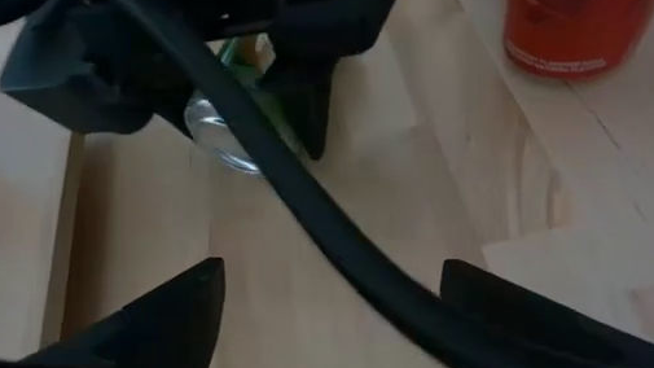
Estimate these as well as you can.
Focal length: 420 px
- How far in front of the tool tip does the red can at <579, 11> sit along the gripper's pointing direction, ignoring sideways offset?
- Around 10.5 centimetres forward.
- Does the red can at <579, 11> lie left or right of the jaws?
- Right, no doubt.
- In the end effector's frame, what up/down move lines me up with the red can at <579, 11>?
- It's 7.4 centimetres up in the gripper's frame.
